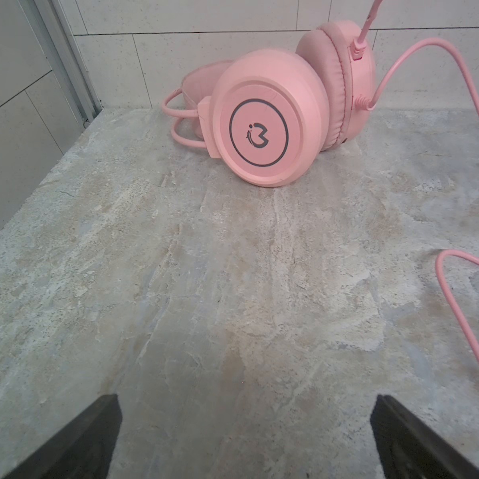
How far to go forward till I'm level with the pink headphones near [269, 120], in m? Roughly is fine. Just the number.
0.17

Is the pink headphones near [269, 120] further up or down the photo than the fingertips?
up

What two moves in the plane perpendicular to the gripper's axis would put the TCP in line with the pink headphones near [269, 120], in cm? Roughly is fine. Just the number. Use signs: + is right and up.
[2, 8]

